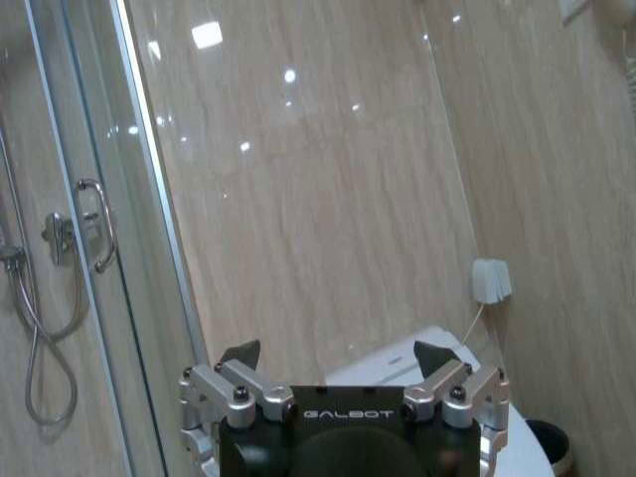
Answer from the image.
How far is the point at (301, 265) to the point at (180, 48)?
[1] 39.9 centimeters [2] 137.0 centimeters [3] 73.9 centimeters
Answer: [3] 73.9 centimeters
How far is the point at (516, 344) to the marbled beige wall @ (328, 179)?
[1] 83.4 centimeters [2] 39.3 centimeters
Answer: [1] 83.4 centimeters
How far is the point at (159, 199) to the point at (114, 105)?
[1] 16.9 centimeters [2] 9.4 centimeters [3] 30.5 centimeters [4] 5.2 centimeters
Answer: [3] 30.5 centimeters
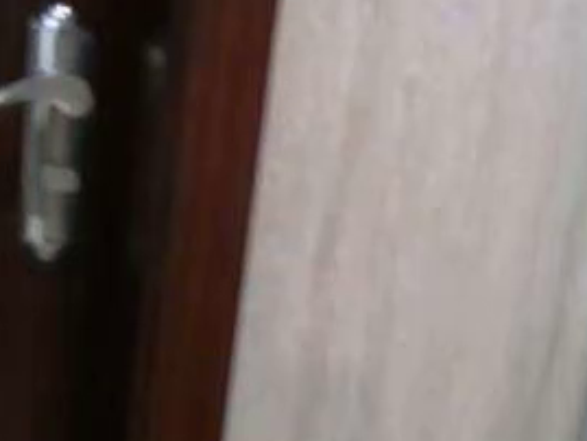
How far is the point at (533, 12) to the silver lever door handle @ (29, 108)?
[1] 47.3 centimeters [2] 22.2 centimeters
Answer: [1] 47.3 centimeters
How far is the point at (524, 116) to the point at (566, 378)?
[1] 15.3 centimeters [2] 25.5 centimeters [3] 9.2 centimeters [4] 5.5 centimeters
Answer: [2] 25.5 centimeters
How far is the point at (417, 385) to the point at (483, 428)?
[1] 11.3 centimeters [2] 16.6 centimeters [3] 7.7 centimeters [4] 24.4 centimeters
Answer: [1] 11.3 centimeters
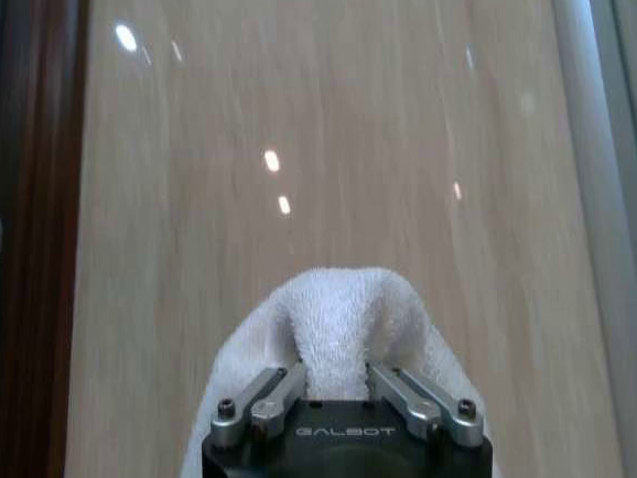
How far is the towel @ (339, 325) to the point at (143, 260)?
[1] 14.0 centimeters [2] 24.3 centimeters
Answer: [2] 24.3 centimeters
How far is the point at (584, 209) to the point at (281, 46)?
[1] 34.7 centimeters [2] 17.9 centimeters
Answer: [1] 34.7 centimeters
How far is the point at (615, 12) to the point at (133, 165)?
[1] 33.3 centimeters [2] 75.6 centimeters [3] 50.2 centimeters
Answer: [3] 50.2 centimeters
